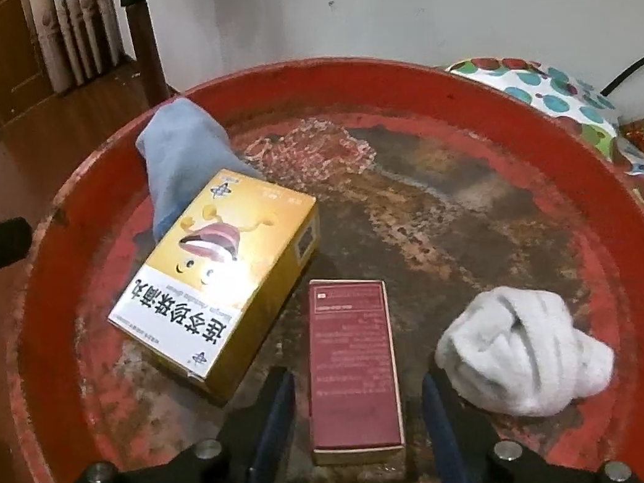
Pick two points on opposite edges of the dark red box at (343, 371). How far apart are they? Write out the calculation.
Actual span: about 2.7 cm
Opposite edges: (310, 373), (395, 369)
Apparent span = sqrt((395 - 310)^2 + (373 - 369)^2) = 85 px
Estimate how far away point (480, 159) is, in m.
0.241
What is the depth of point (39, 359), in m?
0.112
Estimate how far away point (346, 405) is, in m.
0.112
